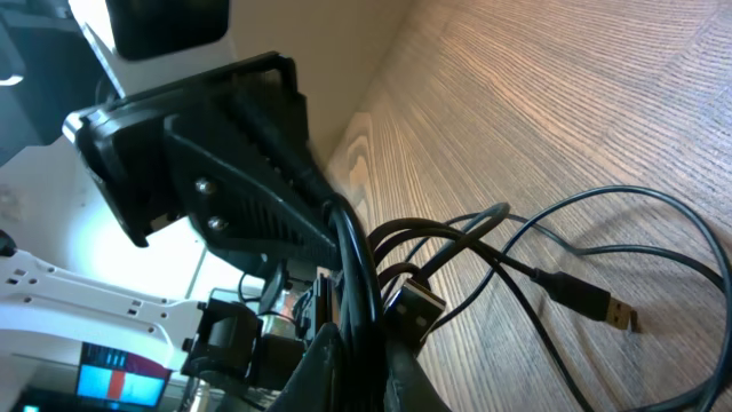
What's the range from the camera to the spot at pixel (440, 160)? Estimated at 38.9 centimeters.
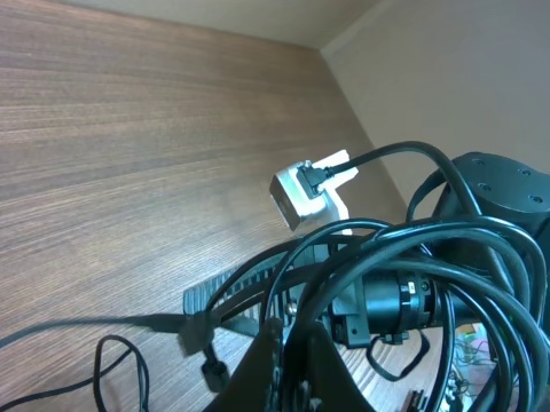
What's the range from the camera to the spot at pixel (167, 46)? Estimated at 55.7 centimeters.
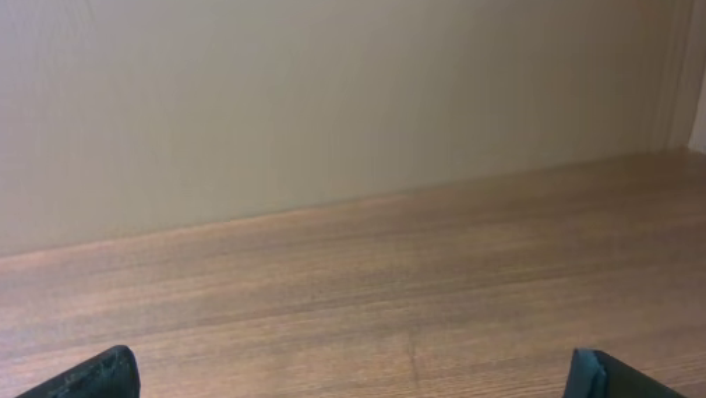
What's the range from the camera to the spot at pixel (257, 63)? Estimated at 55.5 centimeters.
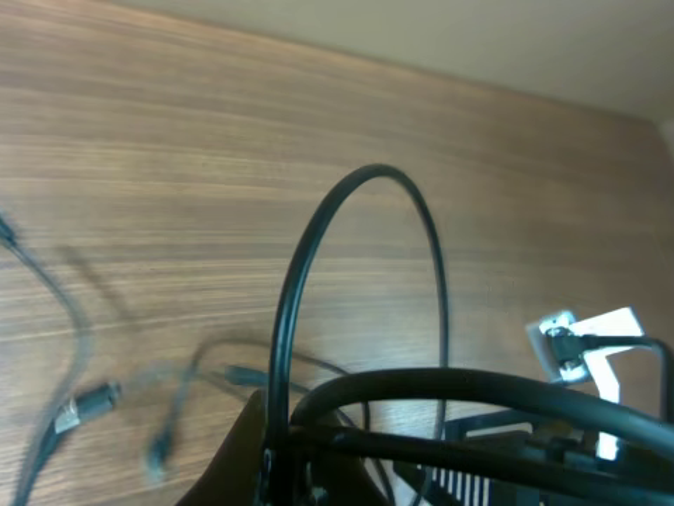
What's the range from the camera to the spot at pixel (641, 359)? Estimated at 58.0 centimeters.
